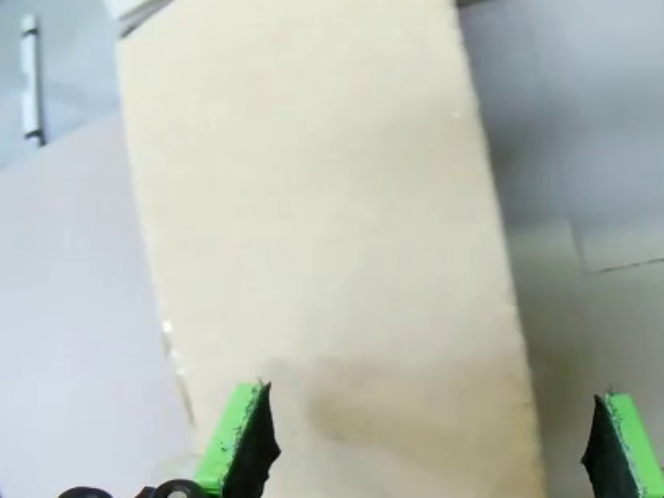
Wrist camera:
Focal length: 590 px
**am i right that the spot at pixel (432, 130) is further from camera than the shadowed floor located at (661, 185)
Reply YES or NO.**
NO.

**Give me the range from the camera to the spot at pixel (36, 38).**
1588 mm.

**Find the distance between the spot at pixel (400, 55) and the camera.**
133 mm.

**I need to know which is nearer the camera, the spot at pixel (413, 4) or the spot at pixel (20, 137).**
The spot at pixel (413, 4).

